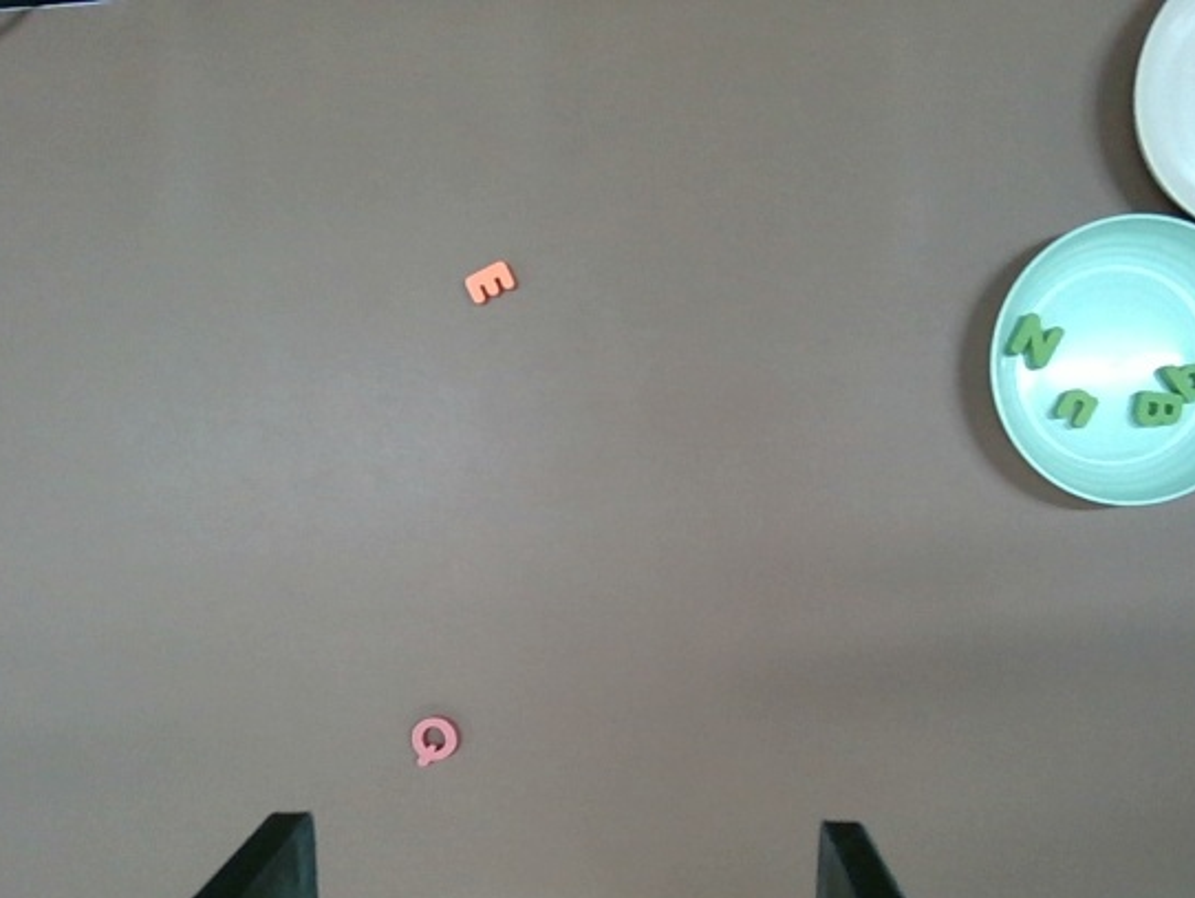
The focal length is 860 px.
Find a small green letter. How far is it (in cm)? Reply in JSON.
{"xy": [1028, 340], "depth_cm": 60.0}
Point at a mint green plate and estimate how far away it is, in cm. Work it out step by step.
Position in the image: (1147, 292)
Endpoints: (1135, 215), (1135, 504)
Span in the image = 504 − 215 = 289 px
True span ≈ 19.8 cm
Depth = focal length × true span ÷ span in the image = 860 × 19.8 ÷ 289 = 58.9 cm
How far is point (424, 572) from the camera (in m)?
0.628
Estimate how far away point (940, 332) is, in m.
0.610
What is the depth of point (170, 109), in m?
0.610
